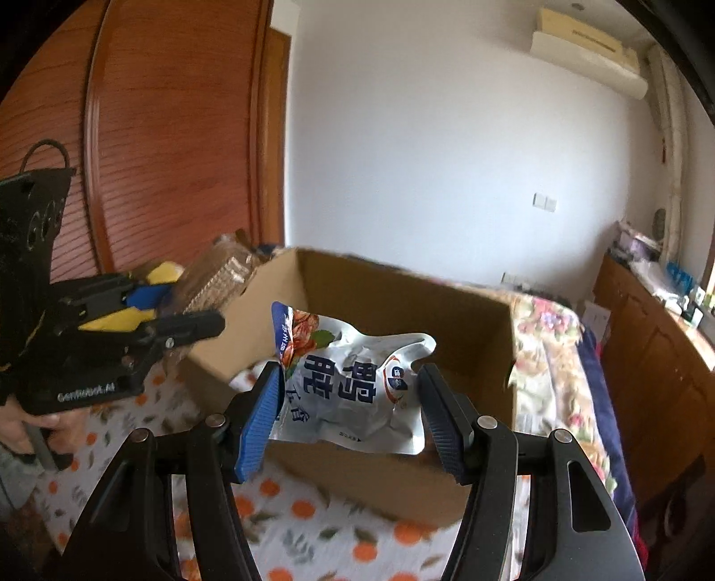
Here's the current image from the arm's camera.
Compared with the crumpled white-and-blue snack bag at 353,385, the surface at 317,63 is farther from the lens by 1400 millimeters.
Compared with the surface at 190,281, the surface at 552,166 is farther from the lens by 1113 millimeters.
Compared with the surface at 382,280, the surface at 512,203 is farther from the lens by 1145 millimeters.
